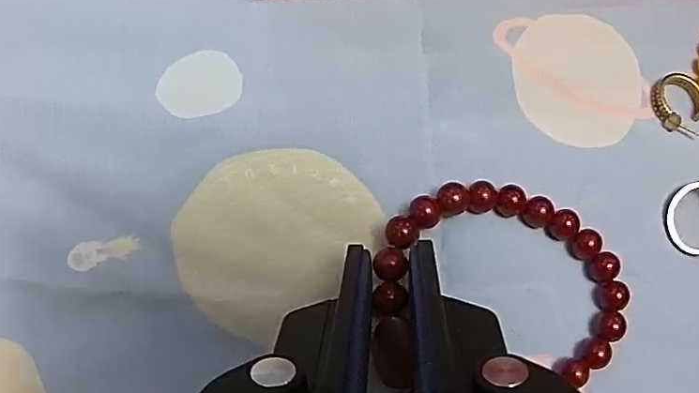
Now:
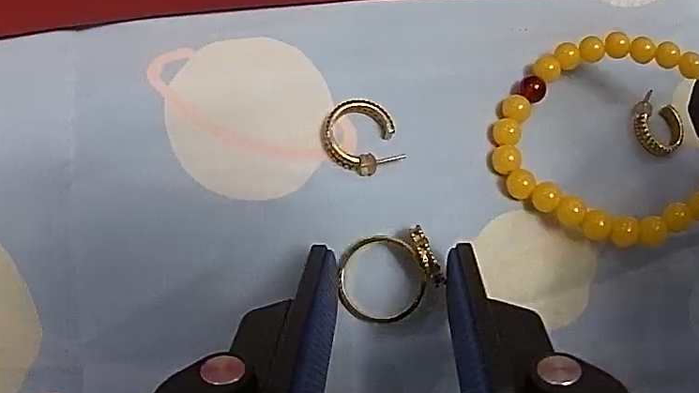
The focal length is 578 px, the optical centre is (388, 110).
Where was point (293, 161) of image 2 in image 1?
[616, 118]
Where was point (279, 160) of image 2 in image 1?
[606, 116]
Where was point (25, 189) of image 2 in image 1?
[382, 129]
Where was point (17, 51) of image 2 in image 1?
[357, 6]
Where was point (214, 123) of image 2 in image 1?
[553, 82]
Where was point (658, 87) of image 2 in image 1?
out of view
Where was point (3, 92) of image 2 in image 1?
[347, 42]
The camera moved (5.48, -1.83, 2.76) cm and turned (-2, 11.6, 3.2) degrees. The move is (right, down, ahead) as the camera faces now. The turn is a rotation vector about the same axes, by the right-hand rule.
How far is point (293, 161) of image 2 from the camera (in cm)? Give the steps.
In image 1: (616, 118)
Lens distortion: too large to triangulate
Estimated depth ≈ 13.5 cm
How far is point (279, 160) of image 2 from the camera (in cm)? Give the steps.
In image 1: (606, 116)
Lens distortion: too large to triangulate
Estimated depth ≈ 13.5 cm
